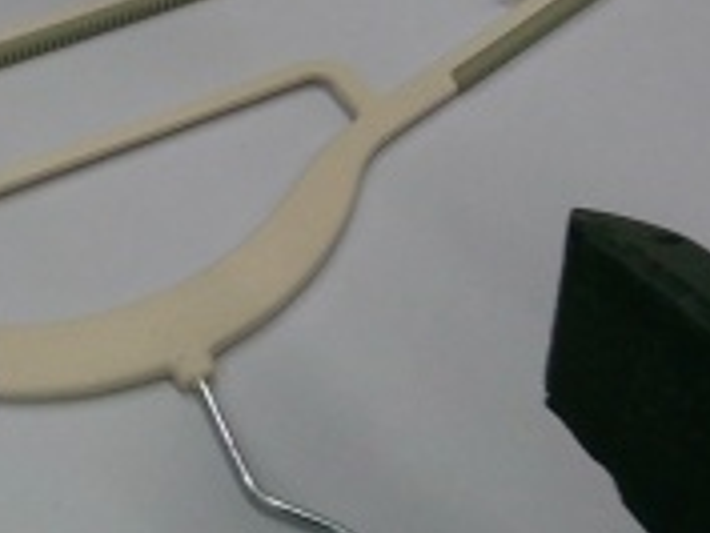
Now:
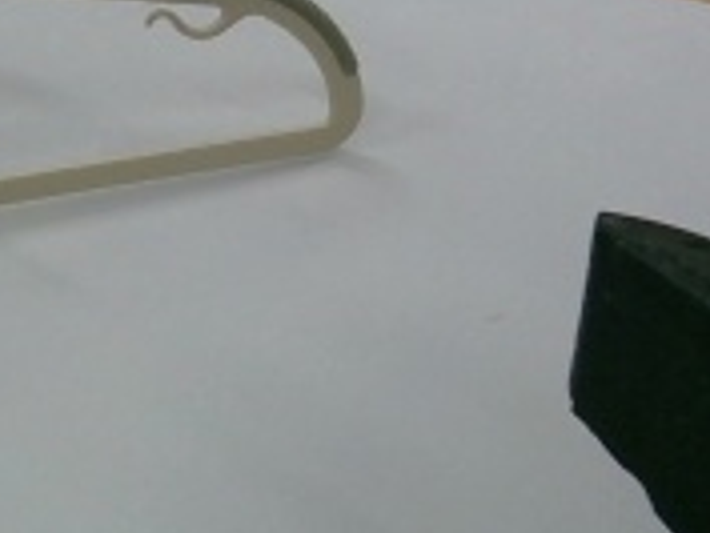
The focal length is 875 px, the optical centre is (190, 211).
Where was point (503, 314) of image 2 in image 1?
out of view
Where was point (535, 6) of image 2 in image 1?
out of view
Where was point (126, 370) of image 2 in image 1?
[379, 249]
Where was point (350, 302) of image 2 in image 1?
[671, 215]
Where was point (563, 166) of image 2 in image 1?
out of view
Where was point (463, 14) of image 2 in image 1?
out of view
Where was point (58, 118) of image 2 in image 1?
out of view
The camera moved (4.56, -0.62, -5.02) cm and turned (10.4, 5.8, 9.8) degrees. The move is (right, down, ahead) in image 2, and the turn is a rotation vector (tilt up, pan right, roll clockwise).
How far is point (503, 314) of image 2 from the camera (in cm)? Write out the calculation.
Match in image 1: out of view, so can't triangulate
Depth by eye ≈ 25.4 cm
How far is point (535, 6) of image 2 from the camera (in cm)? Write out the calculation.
Match in image 1: out of view, so can't triangulate
Depth by eye ≈ 38.7 cm
